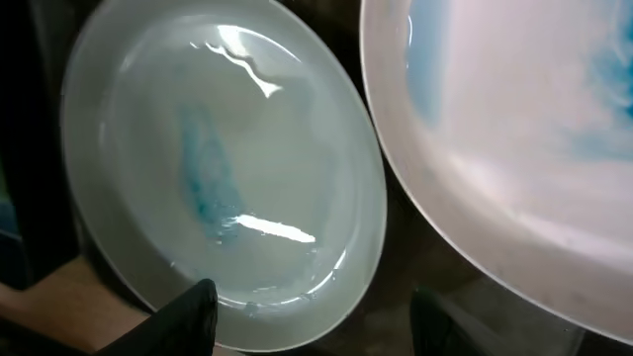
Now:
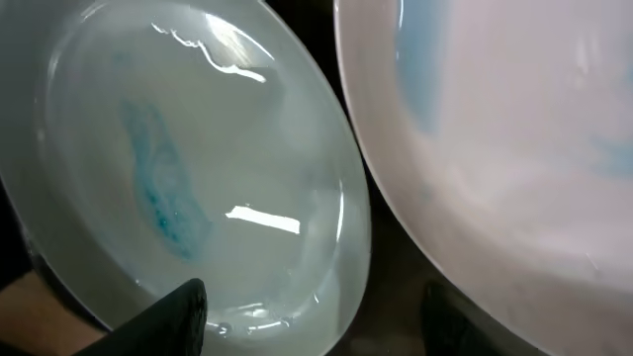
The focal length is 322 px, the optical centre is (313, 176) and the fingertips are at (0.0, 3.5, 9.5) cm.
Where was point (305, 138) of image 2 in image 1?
[331, 137]
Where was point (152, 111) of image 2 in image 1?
[202, 114]
